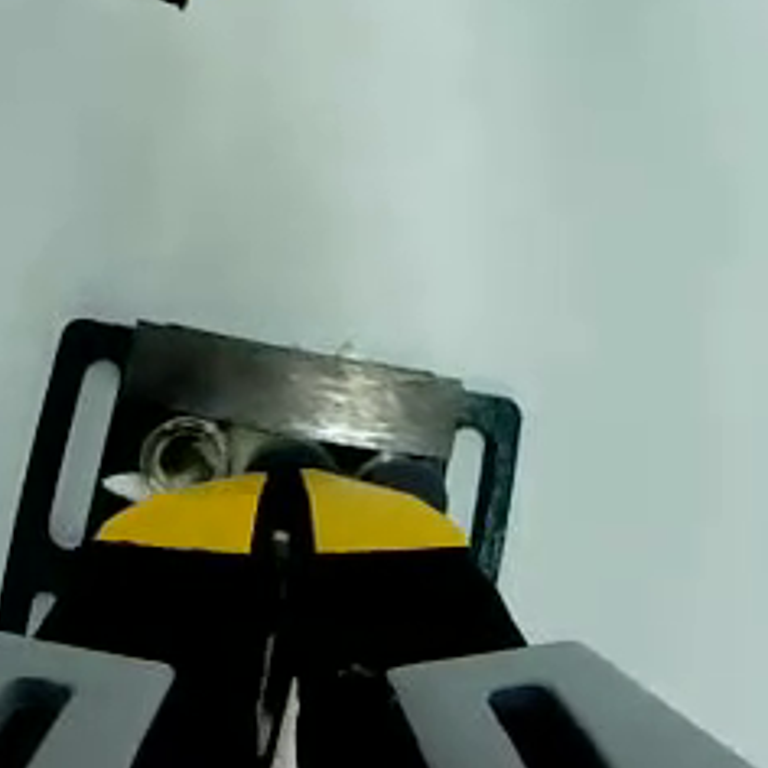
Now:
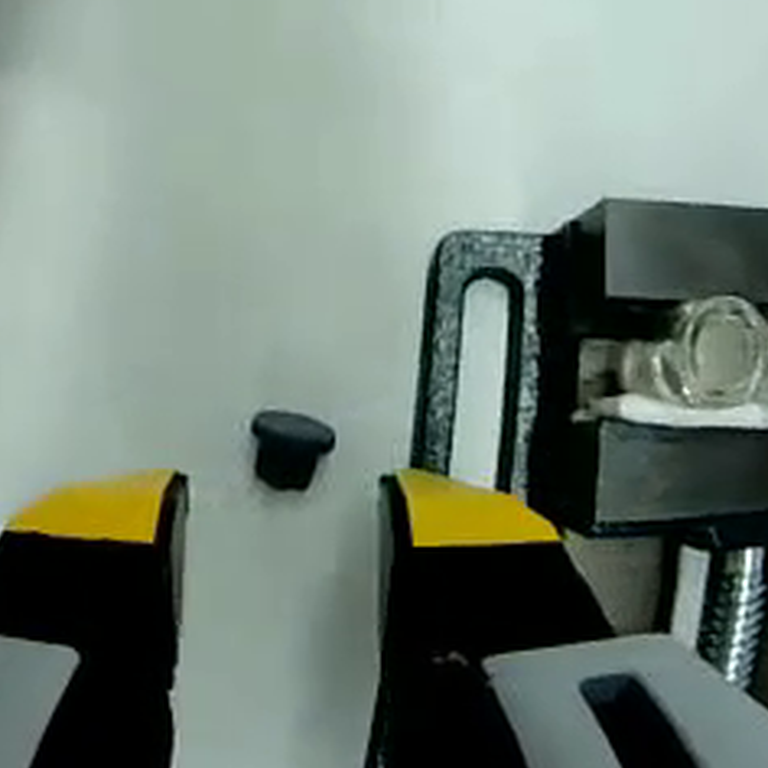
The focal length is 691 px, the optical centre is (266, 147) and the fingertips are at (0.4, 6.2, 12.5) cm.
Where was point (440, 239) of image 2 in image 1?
[70, 322]
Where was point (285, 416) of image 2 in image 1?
out of view
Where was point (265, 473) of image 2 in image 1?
out of view
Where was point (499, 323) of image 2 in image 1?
[109, 396]
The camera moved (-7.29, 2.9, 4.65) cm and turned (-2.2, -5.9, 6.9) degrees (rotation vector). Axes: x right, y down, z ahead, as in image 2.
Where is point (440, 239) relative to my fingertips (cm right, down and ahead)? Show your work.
Match in image 1: (70, 322)
Lens distortion: small
Corrected for the turn = (70, 322) rotated by (2.2, 5.9, -6.9) degrees = (166, 308)
Disparity in x = 166 - 440 = -274 px
Pixels from centre = 166 - 266 = -100 px
Depth = (focal length * move right - pixels from centre * move ahead) / disparity = (691 * (-7.29) - (-100) * 4.65) / (-274) = (-5037.39 - (-465)) / (-274) = -4572.39 / (-274) = 16.7 cm
Right of the camera = (x - centre x) * depth / focal length = (440 - 266) * 16.7 / 691 = 4.2 cm
Down from the camera = (y - centre y) * depth / focal length = (239 - 147) * 16.7 / 691 = 2.2 cm
Offset = (right, down, depth) - fingertips = (4.2, 2.2, 16.7) - (0.4, 6.2, 12.5) = (3.8, -4.0, 4.2) cm
If I closed now, would that point be between the fingertips? no
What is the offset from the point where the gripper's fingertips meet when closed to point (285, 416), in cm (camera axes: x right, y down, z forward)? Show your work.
Match in image 1: out of view, so can't triangulate
Depth by eye: about 14.8 cm
Right of the camera: about 0.4 cm
Down from the camera: about 6.1 cm
Offset = (right, down, depth) - fingertips = (0.4, 6.1, 14.8) - (0.4, 6.2, 12.5) = (0.0, -0.1, 2.3) cm
If I closed now, would that point be between the fingertips? no
